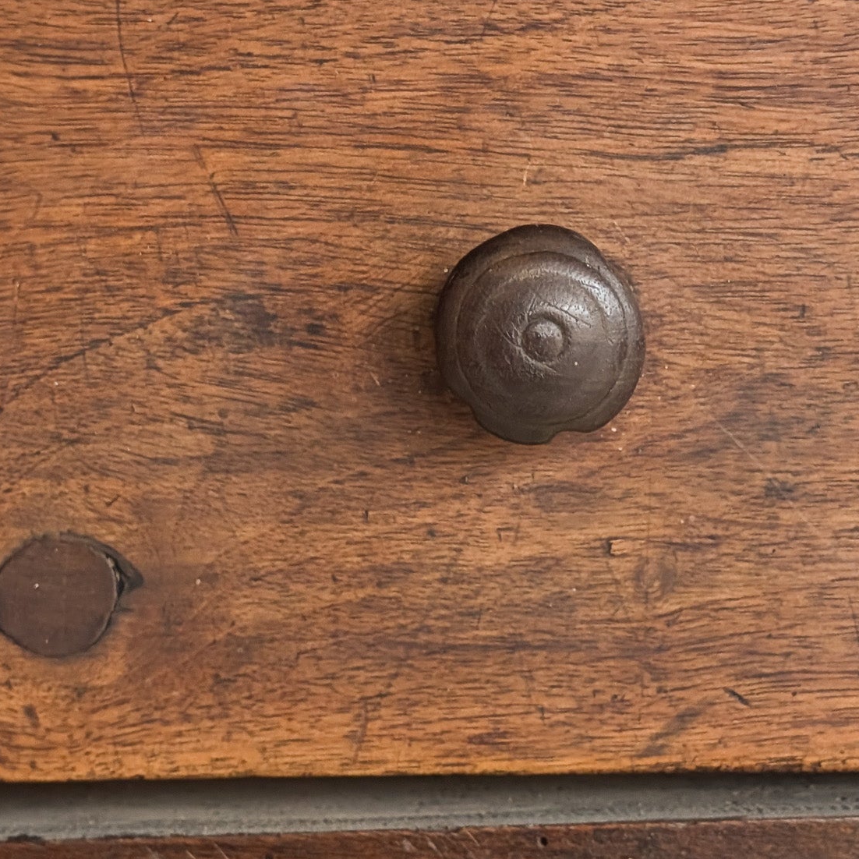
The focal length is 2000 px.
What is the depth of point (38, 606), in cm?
30.0
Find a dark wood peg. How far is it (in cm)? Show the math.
Pixel: (539, 335)
Edges: (496, 238), (584, 433)
Apparent span = sqrt((584 - 496)**2 + (433 - 238)**2) = 214 px
True span ~ 3.0 cm
Distance = focal length * true span / apparent span = 2000 * 3.0 / 214 = 28.0 cm
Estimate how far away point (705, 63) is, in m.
0.302
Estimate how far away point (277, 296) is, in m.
0.301
